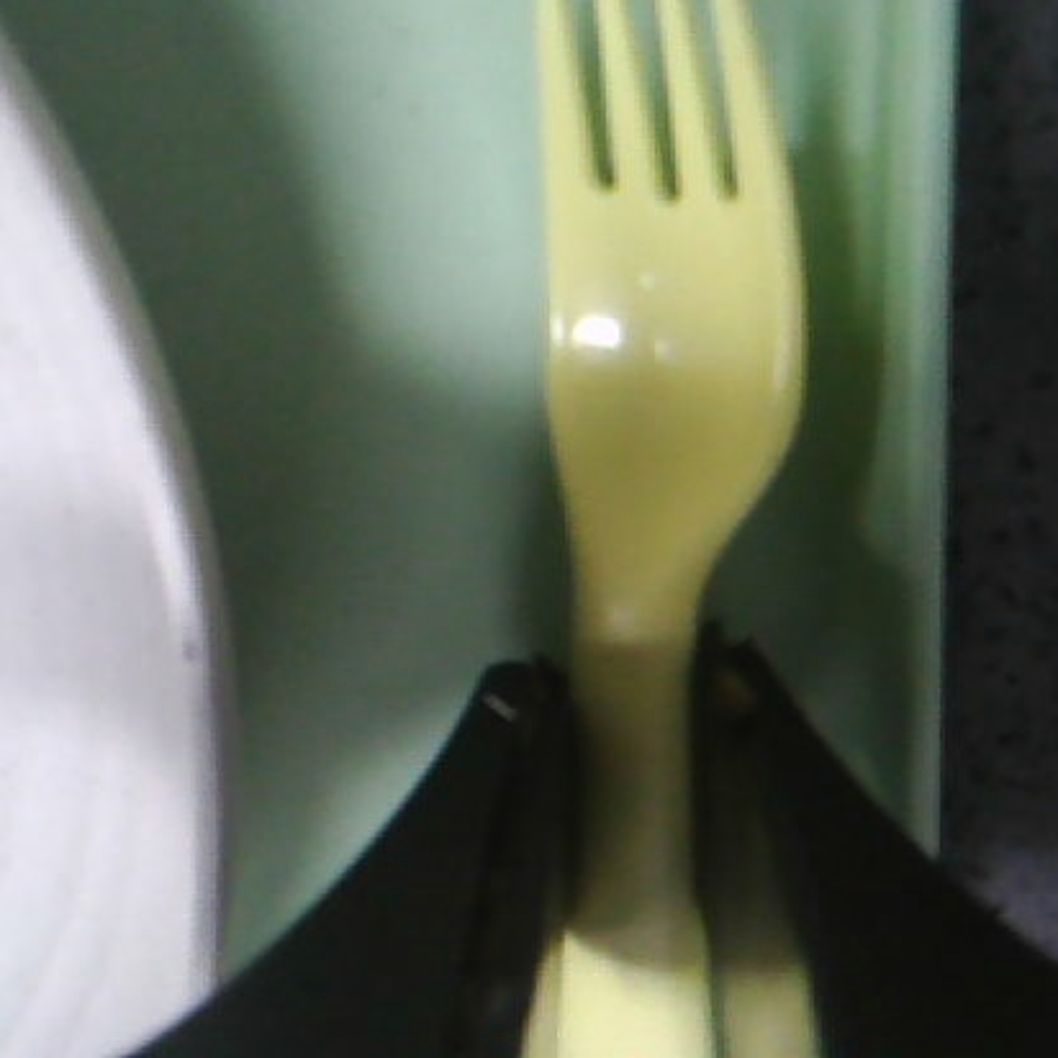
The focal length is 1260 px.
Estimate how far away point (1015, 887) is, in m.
0.131
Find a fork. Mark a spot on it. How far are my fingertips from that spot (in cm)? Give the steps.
Where the fingertips would meet: pixel (638, 758), depth: about 11.7 cm
Fork: pixel (674, 365), depth: about 10.3 cm
Forward = object depth - fingertip depth = 10.3 - 11.7 = -1.4 cm
Right of the fingertips: about 0.3 cm
Down from the fingertips: about -3.6 cm
Straight-line distance = sqrt(forward^2 + right^2 + down^2) = sqrt((-1.4)^2 + 0.3^2 + (-3.6)^2) = 3.9 cm
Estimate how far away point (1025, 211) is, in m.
0.114
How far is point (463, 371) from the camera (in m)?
0.119
